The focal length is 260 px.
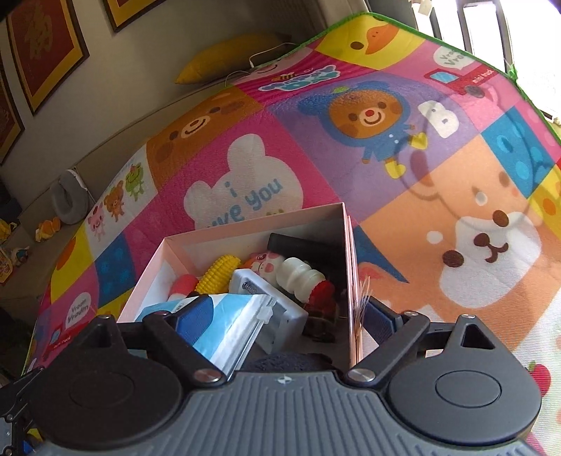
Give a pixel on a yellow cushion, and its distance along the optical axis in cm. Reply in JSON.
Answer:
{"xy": [235, 56], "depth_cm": 71.0}

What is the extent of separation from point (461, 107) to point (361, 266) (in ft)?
0.762

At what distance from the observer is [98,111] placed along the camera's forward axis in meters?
1.005

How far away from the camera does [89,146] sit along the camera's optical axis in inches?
43.90

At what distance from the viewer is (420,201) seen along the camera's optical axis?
253 millimetres

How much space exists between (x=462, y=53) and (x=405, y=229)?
1.088ft

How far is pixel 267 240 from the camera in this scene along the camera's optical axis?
23.9cm

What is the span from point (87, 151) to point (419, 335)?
166.8cm

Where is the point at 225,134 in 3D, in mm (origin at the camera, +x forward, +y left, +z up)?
(319, 78, 135)

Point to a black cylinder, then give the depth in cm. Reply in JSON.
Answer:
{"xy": [298, 244], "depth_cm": 22.4}

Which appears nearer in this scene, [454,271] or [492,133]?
[454,271]

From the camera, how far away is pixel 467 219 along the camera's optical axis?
229 mm

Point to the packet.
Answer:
(231, 316)

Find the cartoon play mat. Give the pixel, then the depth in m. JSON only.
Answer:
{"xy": [351, 147], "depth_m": 0.268}

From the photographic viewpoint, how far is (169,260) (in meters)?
0.250

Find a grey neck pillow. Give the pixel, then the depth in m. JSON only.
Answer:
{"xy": [68, 202], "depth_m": 1.063}

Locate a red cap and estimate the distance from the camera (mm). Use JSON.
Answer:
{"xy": [321, 294], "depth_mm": 185}

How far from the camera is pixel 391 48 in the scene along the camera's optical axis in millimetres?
346

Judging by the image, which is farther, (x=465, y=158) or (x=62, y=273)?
(x=62, y=273)

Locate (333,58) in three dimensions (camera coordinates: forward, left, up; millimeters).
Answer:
(413, -94, 343)

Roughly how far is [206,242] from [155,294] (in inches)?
2.90

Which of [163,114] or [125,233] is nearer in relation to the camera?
[125,233]

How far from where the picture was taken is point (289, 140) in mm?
288
